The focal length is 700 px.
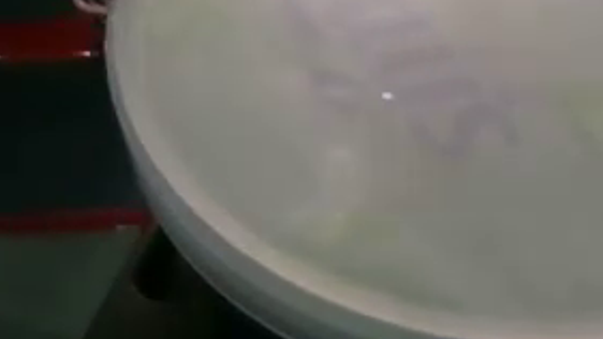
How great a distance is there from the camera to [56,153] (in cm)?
101.1

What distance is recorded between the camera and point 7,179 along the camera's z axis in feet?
3.288

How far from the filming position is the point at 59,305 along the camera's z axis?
1066 mm

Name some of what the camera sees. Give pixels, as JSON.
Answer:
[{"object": "white lid", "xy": [481, 86]}]

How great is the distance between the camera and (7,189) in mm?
1000

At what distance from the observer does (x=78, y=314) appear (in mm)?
1068

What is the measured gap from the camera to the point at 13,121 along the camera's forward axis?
1.026 metres
